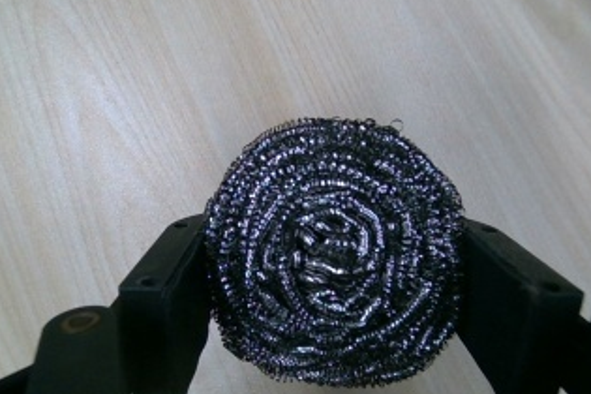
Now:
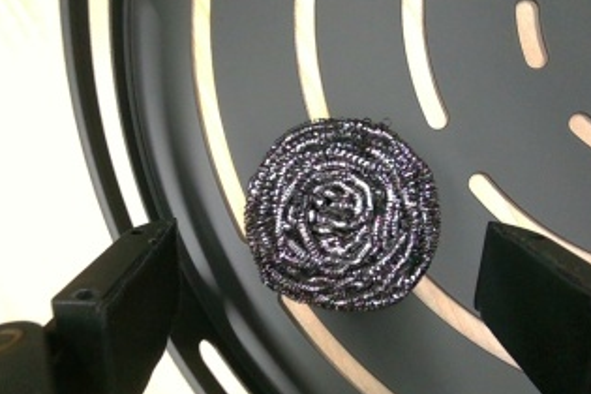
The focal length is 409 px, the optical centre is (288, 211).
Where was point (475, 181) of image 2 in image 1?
out of view
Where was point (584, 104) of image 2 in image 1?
out of view
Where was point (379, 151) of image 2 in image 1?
moved
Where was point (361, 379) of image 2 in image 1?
out of view
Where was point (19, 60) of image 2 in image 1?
out of view
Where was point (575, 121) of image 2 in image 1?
out of view
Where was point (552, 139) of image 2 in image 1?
out of view
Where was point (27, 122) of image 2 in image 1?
out of view
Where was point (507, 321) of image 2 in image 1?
on the gripper
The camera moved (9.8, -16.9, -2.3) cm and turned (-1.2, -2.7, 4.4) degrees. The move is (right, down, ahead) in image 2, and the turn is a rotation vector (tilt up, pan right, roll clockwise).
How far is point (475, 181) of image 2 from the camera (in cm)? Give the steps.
Match in image 1: out of view, so can't triangulate
Depth ≈ 15.0 cm
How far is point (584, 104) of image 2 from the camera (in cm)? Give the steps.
Match in image 1: out of view, so can't triangulate
Depth ≈ 14.6 cm
